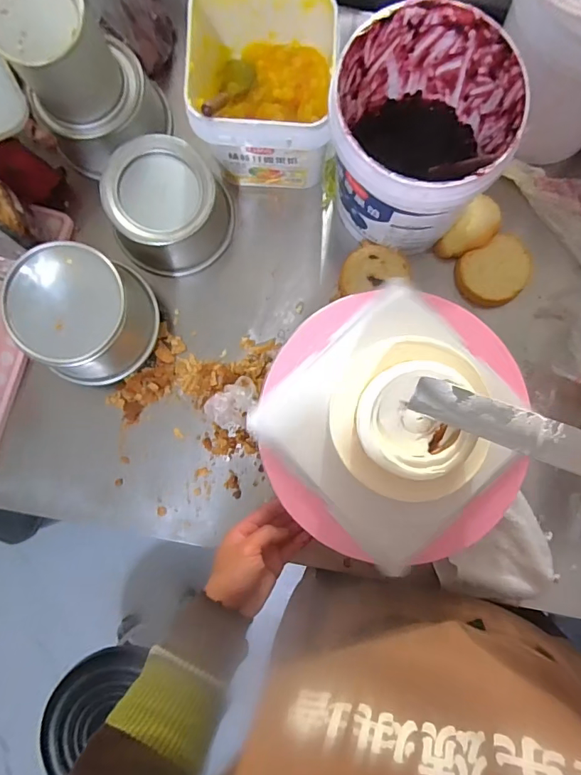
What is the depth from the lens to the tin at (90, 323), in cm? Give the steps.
Opposite edges: (1, 312), (160, 312)
Actual size across the view ≈ 19.4 cm
Size in the image = 160 - 1 = 159 px
Focal length ≈ 450 px
Depth = focal length × actual size / size in the image = 450 × 19.4 / 159 = 54.9 cm
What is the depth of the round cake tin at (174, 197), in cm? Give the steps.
Opposite edges: (166, 134), (166, 276)
Actual size across the view ≈ 18.7 cm
Size in the image = 276 - 134 = 142 px
Depth = focal length × actual size / size in the image = 450 × 18.7 / 142 = 59.3 cm
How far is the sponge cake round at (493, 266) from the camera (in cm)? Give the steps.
Opposite edges: (460, 294), (528, 253)
Actual size across the view ≈ 10.9 cm
Size in the image = √((528 - 460)² + (294 - 253)²) = 79 px
Depth = focal length × actual size / size in the image = 450 × 10.9 / 79 = 62.1 cm
